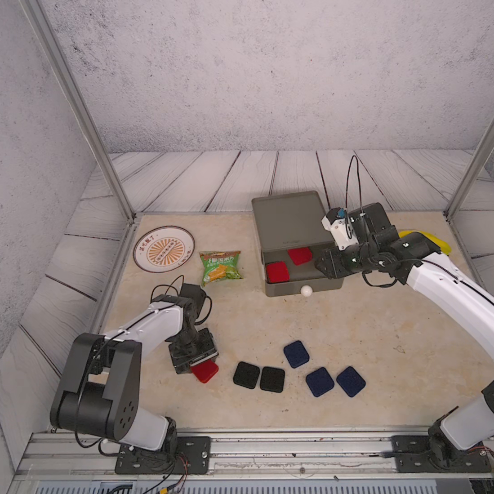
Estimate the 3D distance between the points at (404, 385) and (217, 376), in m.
0.470
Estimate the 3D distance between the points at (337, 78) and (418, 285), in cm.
62.7
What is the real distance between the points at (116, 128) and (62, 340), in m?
0.613
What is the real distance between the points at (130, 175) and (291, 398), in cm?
86.2
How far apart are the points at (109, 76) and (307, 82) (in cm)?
52.8
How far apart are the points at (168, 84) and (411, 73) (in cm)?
65.3
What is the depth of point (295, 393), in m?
0.838
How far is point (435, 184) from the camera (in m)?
1.186
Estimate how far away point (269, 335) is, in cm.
94.1
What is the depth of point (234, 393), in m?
0.841
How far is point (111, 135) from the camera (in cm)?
103.2
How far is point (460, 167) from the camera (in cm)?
112.7
